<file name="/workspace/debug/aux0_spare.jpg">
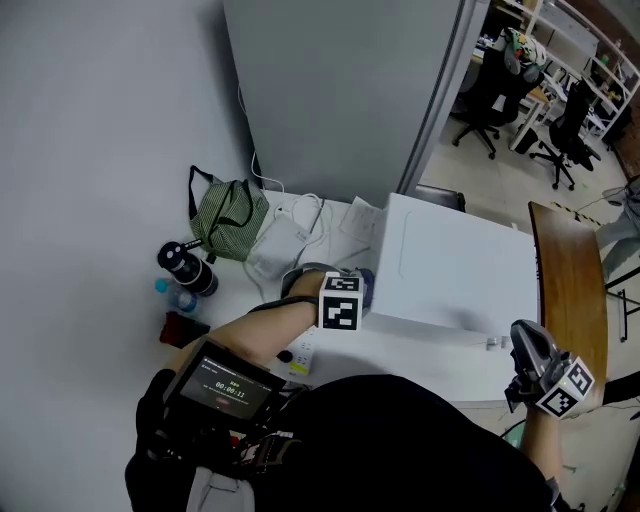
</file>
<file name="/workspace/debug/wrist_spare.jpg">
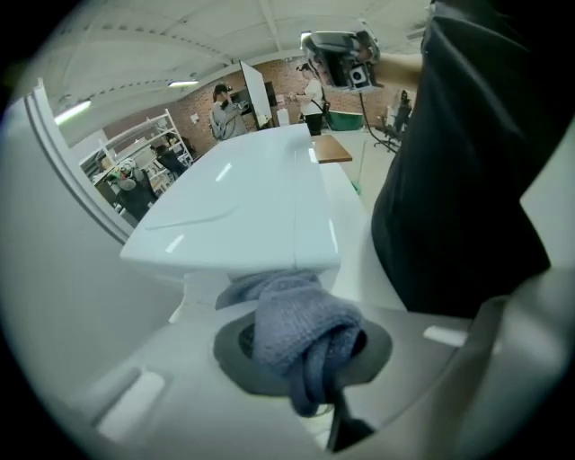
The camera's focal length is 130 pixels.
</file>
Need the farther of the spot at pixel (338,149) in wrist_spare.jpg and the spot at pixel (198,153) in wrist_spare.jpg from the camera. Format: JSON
{"result": "spot at pixel (198,153) in wrist_spare.jpg"}
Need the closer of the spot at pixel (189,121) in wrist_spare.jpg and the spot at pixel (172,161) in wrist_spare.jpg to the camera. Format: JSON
{"result": "spot at pixel (172,161) in wrist_spare.jpg"}
